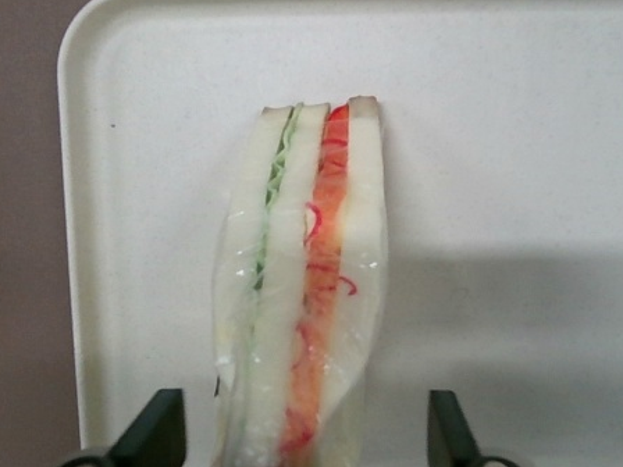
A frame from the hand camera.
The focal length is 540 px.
the point at (583, 398) depth (from camera) = 214mm.
depth of the point at (60, 178) = 239mm.
range to the point at (470, 92) = 207mm.
depth at the point at (180, 42) = 222mm.
the point at (470, 17) camera range = 204mm.
the point at (540, 54) depth value = 202mm.
